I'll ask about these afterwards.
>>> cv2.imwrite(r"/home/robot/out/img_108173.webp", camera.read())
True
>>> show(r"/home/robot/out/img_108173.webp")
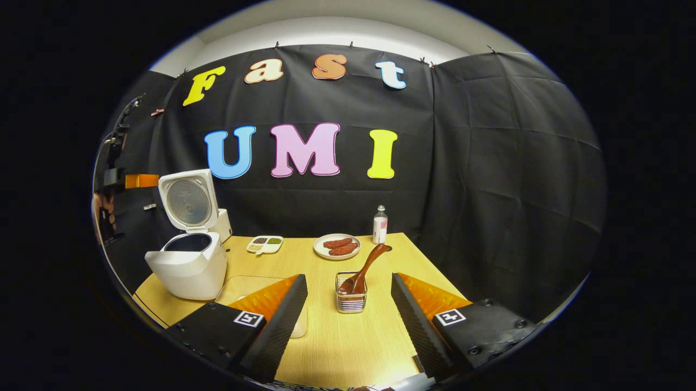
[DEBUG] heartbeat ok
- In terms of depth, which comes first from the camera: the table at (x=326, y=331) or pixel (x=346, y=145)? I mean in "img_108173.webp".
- The table at (x=326, y=331) is nearer the lens.
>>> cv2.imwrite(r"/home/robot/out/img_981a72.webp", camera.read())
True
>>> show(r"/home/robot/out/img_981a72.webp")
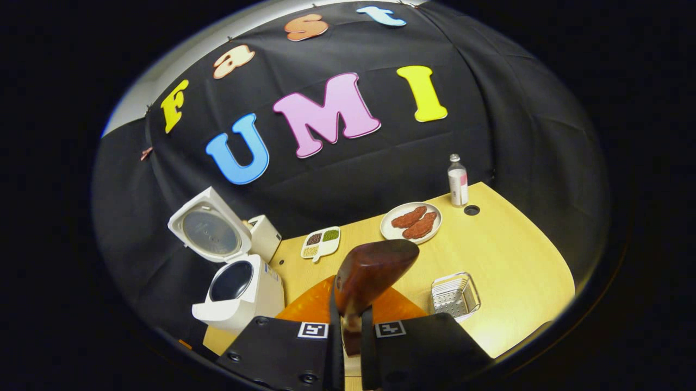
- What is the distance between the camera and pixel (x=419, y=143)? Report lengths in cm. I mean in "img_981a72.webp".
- Depth: 64.5 cm.
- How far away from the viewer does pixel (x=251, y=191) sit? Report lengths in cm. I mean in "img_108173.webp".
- Its depth is about 82.2 cm.
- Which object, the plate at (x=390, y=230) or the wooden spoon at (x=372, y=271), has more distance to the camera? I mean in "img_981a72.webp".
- The plate is the more distant one.
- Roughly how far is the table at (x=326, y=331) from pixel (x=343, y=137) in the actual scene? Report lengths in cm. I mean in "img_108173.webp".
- That's roughly 92.2 cm.
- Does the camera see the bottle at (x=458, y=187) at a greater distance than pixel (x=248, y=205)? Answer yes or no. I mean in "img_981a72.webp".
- No
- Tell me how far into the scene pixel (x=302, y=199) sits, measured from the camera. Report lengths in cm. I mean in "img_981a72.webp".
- It's 75.6 cm away.
